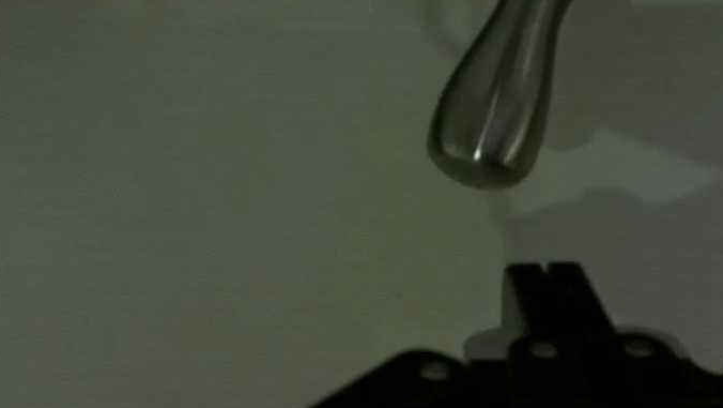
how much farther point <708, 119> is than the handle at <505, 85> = 11cm
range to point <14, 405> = 34cm
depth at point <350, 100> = 33cm
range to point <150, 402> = 32cm
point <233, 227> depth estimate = 33cm
